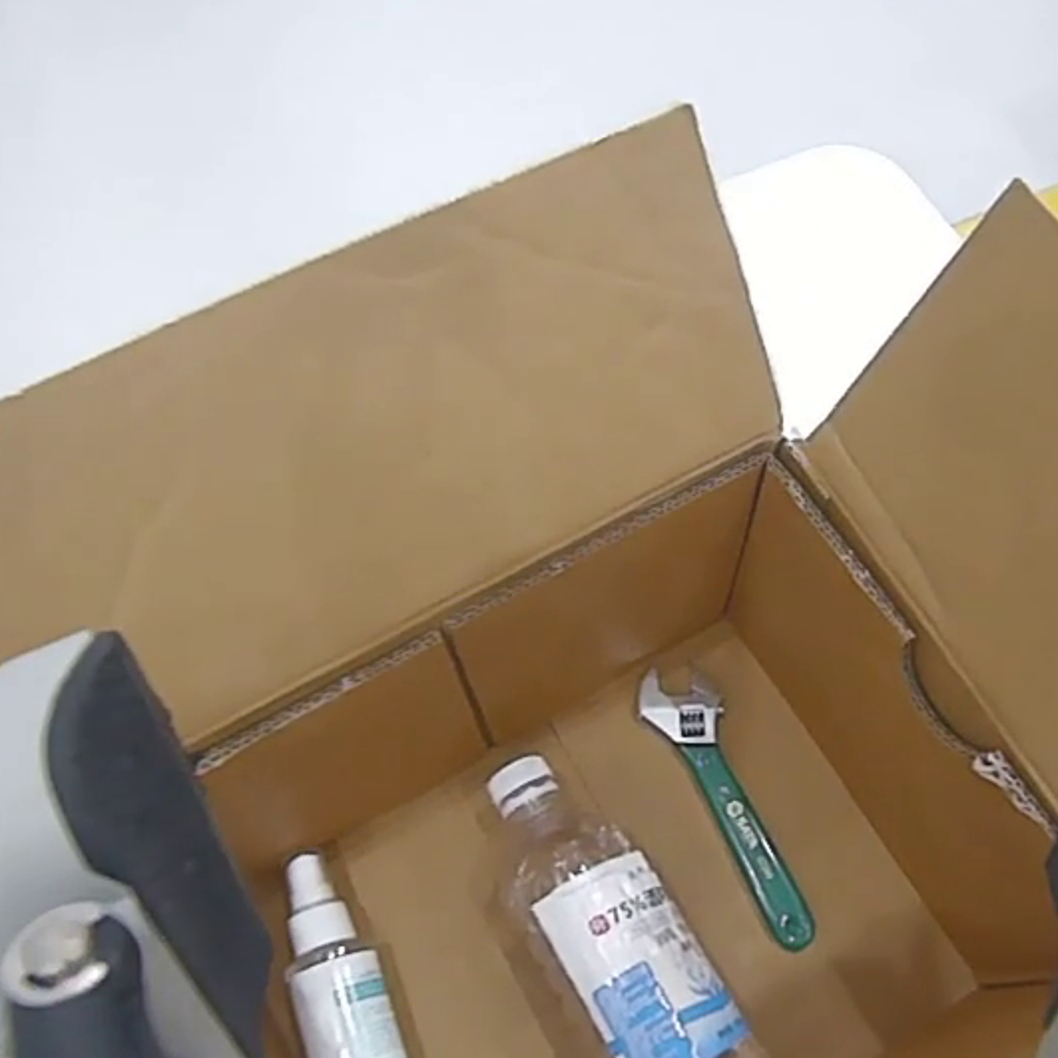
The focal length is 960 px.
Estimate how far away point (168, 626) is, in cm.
25.3
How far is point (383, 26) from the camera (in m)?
1.509
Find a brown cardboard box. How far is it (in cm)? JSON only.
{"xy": [401, 513], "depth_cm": 27.1}
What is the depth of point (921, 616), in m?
0.317
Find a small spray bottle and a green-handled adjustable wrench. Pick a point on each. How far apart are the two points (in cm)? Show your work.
Small spray bottle: pixel (339, 987), depth ≈ 36.1 cm
Green-handled adjustable wrench: pixel (694, 710), depth ≈ 42.6 cm
Difference across the image ≈ 17.3 cm
Depth difference = 42.6 - 36.1 = 6.5 cm
Distance = sqrt(difference across the image^2 + depth difference^2) = sqrt(17.3^2 + 6.5^2) = 18.5 cm
